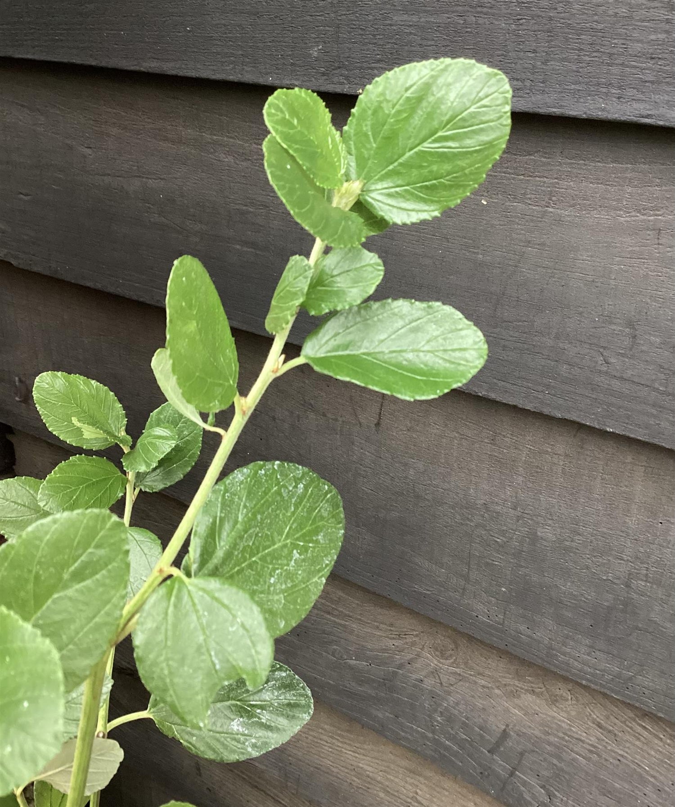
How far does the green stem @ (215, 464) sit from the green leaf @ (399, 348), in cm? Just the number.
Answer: 8.5
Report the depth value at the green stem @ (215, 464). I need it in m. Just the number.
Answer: 0.423
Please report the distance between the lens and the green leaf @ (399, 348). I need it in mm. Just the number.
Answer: 403
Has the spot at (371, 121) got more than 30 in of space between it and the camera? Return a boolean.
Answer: false
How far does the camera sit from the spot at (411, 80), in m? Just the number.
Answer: 0.390
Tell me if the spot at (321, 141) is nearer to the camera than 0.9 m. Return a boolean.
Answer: true
